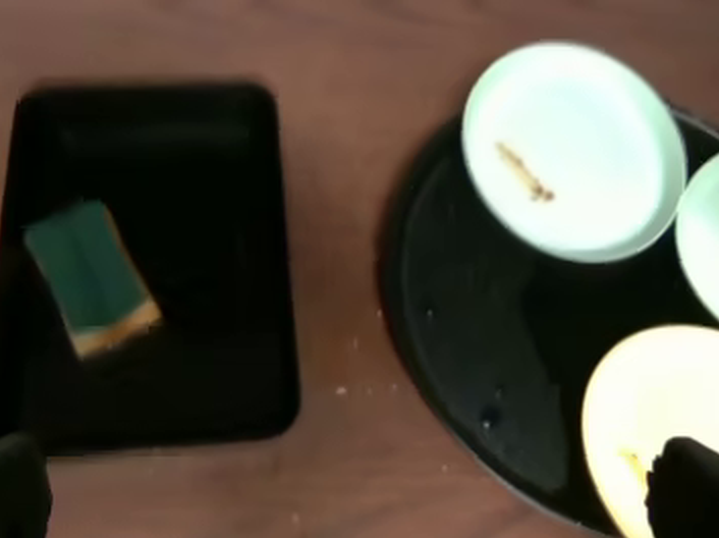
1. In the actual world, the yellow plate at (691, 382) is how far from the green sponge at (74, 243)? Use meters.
roughly 0.436 meters
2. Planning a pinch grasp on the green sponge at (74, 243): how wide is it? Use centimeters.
roughly 5.2 centimeters
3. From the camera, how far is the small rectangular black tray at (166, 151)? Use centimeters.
roughly 51.2 centimeters
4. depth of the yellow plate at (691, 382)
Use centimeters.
roughly 46.4 centimeters
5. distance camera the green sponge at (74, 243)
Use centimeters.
roughly 43.8 centimeters
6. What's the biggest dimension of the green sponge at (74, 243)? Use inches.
roughly 3.8 inches
